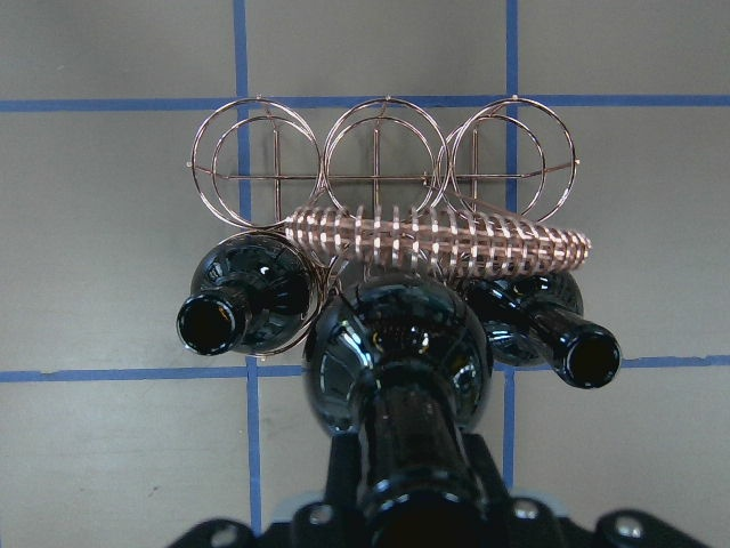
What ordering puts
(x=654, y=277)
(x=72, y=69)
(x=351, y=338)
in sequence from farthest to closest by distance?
1. (x=654, y=277)
2. (x=72, y=69)
3. (x=351, y=338)

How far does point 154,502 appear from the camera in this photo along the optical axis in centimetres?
49.2

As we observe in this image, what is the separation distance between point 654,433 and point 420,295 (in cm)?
42.6

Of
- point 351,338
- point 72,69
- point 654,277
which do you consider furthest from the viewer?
point 654,277

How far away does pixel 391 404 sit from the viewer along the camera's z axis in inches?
5.86

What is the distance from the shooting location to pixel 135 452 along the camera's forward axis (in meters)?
0.486

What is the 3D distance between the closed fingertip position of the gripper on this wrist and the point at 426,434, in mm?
34

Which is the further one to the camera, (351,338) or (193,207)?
(193,207)

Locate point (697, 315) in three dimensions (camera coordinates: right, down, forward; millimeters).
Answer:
(304, 42, 491)

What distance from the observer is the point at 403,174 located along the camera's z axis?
1.532 ft

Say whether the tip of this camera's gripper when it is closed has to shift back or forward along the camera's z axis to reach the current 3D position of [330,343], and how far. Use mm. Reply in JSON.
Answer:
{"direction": "forward", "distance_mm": 29}

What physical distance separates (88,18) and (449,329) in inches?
17.42

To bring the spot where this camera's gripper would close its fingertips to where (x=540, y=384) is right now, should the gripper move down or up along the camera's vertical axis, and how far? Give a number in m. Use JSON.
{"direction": "down", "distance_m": 0.046}

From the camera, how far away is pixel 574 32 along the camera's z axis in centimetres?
46.1

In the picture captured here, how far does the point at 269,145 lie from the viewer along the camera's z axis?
461 mm

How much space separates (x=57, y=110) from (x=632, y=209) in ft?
1.690

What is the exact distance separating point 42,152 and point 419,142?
0.328 m

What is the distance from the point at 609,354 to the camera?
8.96 inches

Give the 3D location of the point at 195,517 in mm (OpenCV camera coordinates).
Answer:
(-166, 232, 495)

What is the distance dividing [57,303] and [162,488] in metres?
0.195

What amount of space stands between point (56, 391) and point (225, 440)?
15.9 centimetres

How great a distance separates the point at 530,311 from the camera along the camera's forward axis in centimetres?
28.4

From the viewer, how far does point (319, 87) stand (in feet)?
1.503

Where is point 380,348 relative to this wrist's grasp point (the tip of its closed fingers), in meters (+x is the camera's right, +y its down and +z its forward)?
(-0.008, -0.034, 0.017)

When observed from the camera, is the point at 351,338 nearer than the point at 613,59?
Yes

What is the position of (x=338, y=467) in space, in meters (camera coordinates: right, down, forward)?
(-0.009, 0.051, 0.137)
